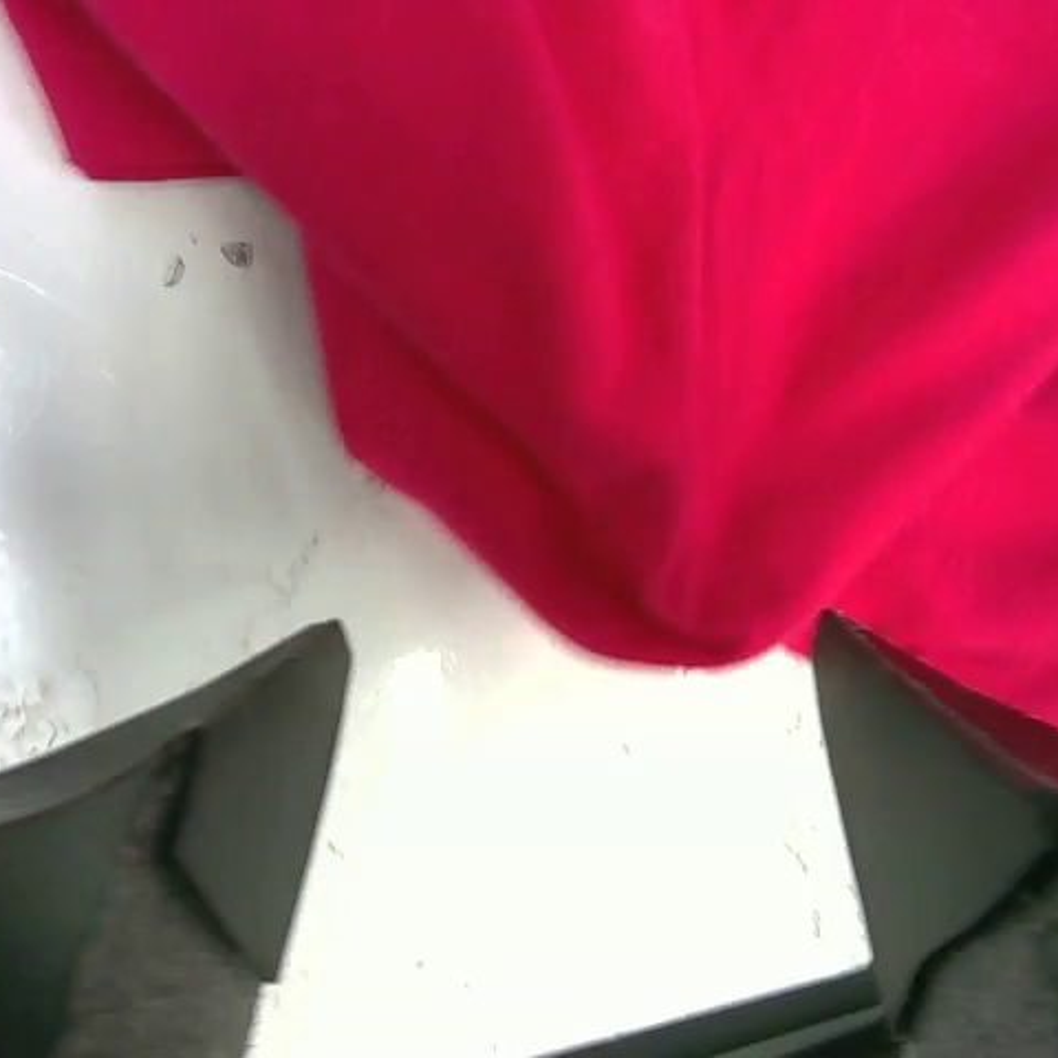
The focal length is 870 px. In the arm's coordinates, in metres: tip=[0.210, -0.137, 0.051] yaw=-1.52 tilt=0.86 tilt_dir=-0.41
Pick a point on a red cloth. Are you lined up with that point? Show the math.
Red cloth: pixel (752, 318)
Where the gripper would land if lowered straight down: (487, 595)
Gap right in the picture: about 0.058 m
Gap up in the picture: about 0.059 m
Picture right, in the arm's axes = (cos(yaw), sin(yaw)) = (cos(-1.52), sin(-1.52)) = (0.051, -0.999)
Picture up, in the arm's axes = (-sin(yaw), cos(yaw)) = (0.999, 0.051)
Move = gap right * picture right + gap up * picture up = 0.058 * (0.051, -0.999) + 0.059 * (0.999, 0.051) = (0.062, -0.055) m
New position = tip + move = (0.210, -0.137) + (0.062, -0.055) = (0.272, -0.192) m
Length of the move = sqrt(0.062^2 + (-0.055)^2) = 0.083 m
Lined up (within 0.02 m)? 0.083 >= 0.02, so no
